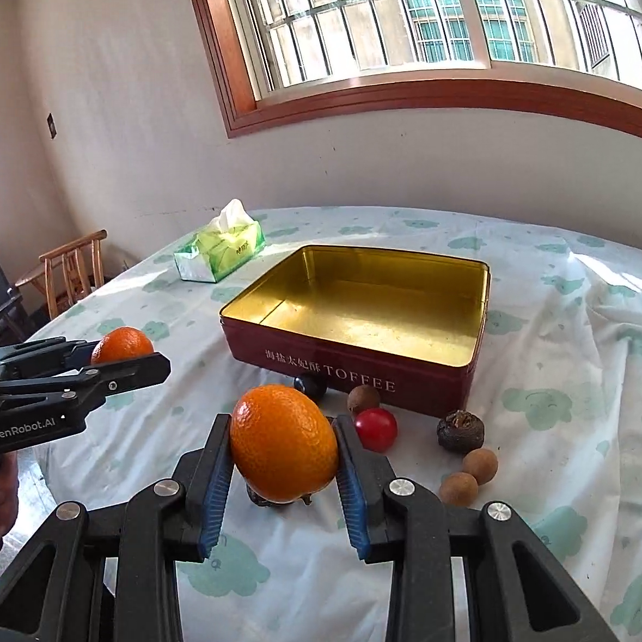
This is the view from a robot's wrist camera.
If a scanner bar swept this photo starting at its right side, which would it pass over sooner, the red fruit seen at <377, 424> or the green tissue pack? the red fruit
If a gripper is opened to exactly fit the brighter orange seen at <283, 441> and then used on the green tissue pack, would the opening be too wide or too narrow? too narrow
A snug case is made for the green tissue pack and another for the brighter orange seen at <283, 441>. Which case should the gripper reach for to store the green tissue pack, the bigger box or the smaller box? the bigger box
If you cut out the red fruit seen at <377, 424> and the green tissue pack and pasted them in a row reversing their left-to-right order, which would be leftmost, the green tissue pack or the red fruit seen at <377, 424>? the red fruit
